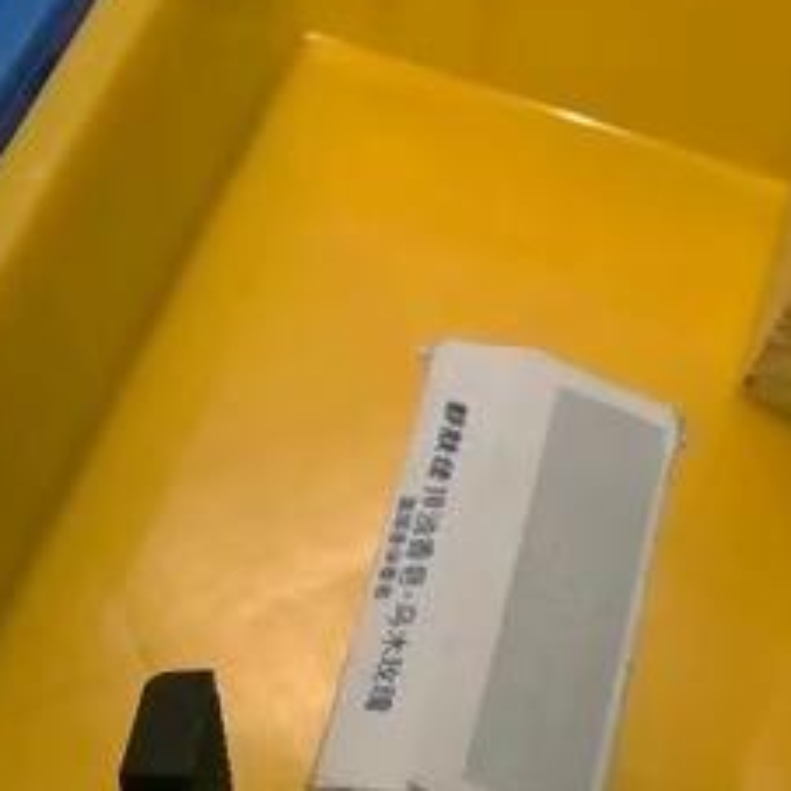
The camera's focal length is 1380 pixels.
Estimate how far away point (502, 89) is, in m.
0.31
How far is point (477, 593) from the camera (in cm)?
15.3
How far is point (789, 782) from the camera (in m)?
0.26
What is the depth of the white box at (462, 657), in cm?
15.2
